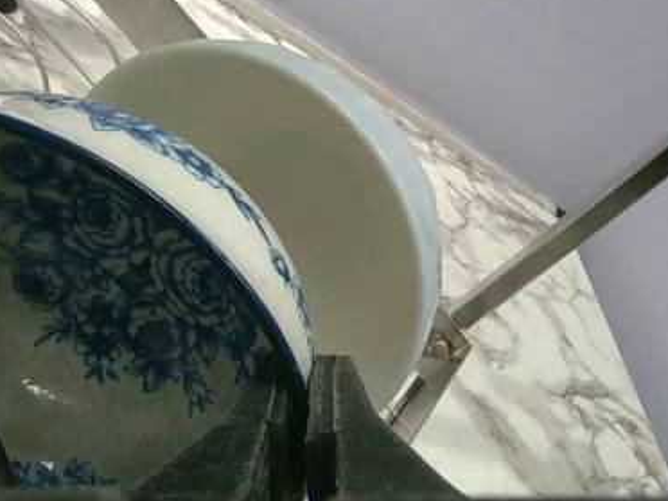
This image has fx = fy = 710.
Comparing the spot at [516, 56] and the spot at [300, 327], the more distant object is the spot at [516, 56].
Along the optical axis, the spot at [624, 462] is offset behind the spot at [110, 390] by 302mm.
Comparing how far the spot at [232, 13] and the spot at [485, 58] are from the camera, the nearer is the spot at [232, 13].
The estimated distance from the spot at [372, 489] to the spot at [516, 56] is 586mm.
